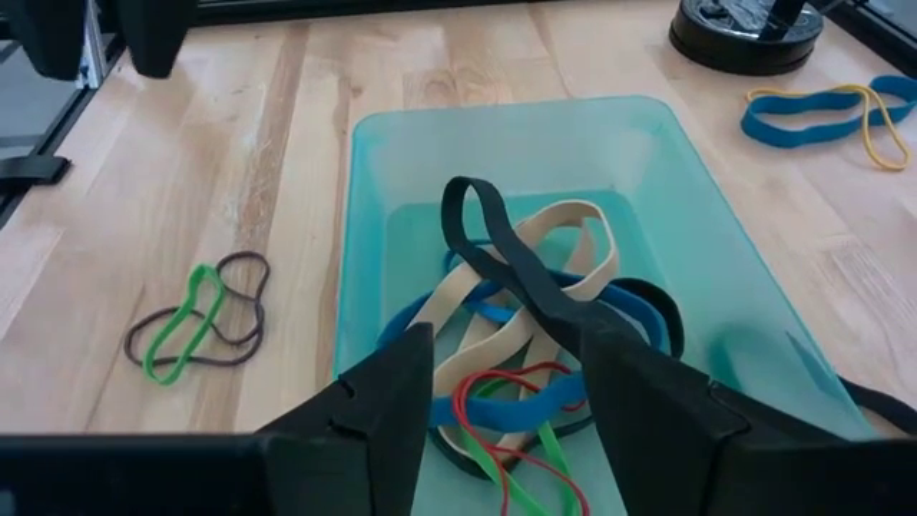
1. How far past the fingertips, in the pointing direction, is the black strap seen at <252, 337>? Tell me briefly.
130 mm forward.
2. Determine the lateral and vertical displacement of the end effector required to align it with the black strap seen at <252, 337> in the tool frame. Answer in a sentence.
It's 127 mm left and 74 mm down in the gripper's frame.
